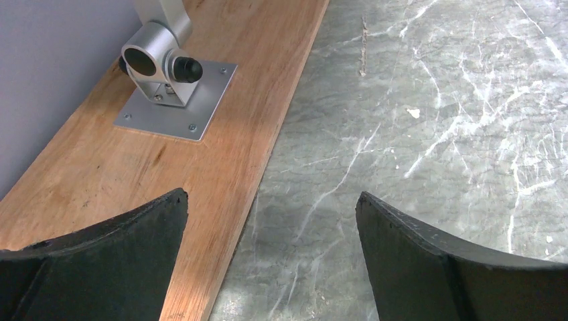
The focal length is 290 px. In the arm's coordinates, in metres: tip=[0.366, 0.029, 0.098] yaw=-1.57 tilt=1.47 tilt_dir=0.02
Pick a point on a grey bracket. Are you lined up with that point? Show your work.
Grey bracket: pixel (182, 83)
Going straight down, the gripper lands at: (287, 245)
Gap right in the picture ≈ -0.094 m
Gap up in the picture ≈ 0.137 m
Picture right, in the arm's axes = (cos(yaw), sin(yaw)) = (cos(-1.57), sin(-1.57)) = (0.001, -1.000)
Picture up, in the arm's axes = (-sin(yaw), cos(yaw)) = (1.000, 0.001)
Move = gap right × picture right + gap up × picture up = -0.094 × (0.001, -1.000) + 0.137 × (1.000, 0.001) = (0.137, 0.094) m
Target = tip + move = (0.366, 0.029) + (0.137, 0.094) = (0.503, 0.123) m
Distance to move = √(0.137² + 0.094²) = 0.166 m
Lined up (within 0.02 m)? 0.166 ≥ 0.02, so no
